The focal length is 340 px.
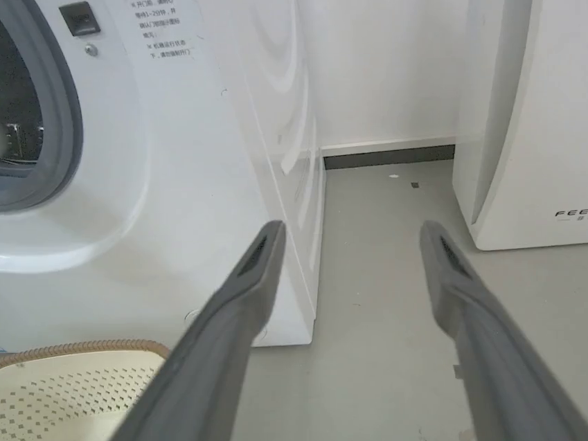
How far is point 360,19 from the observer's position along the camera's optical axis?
656 mm

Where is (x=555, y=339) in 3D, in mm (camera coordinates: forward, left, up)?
(457, -390, -180)

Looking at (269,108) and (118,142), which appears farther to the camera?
(269,108)

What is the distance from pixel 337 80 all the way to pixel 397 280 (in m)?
0.46

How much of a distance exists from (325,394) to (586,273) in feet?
1.58

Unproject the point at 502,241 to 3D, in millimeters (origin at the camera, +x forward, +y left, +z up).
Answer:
(561, -370, -38)

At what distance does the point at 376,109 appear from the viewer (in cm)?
77.7

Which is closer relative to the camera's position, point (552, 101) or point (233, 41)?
point (233, 41)

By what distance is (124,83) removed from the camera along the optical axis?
0.970 ft

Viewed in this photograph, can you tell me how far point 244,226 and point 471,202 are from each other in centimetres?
43.0

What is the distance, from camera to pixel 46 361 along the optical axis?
471 millimetres

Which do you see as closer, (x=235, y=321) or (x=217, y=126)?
(x=235, y=321)

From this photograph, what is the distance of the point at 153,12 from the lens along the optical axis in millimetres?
238

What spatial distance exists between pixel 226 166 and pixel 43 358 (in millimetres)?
367

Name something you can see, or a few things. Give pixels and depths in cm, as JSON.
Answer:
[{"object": "washing machine", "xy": [181, 172], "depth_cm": 32.7}]

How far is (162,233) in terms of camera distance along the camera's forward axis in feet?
1.26

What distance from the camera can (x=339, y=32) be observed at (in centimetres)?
68.0

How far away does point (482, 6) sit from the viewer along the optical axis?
41.7cm
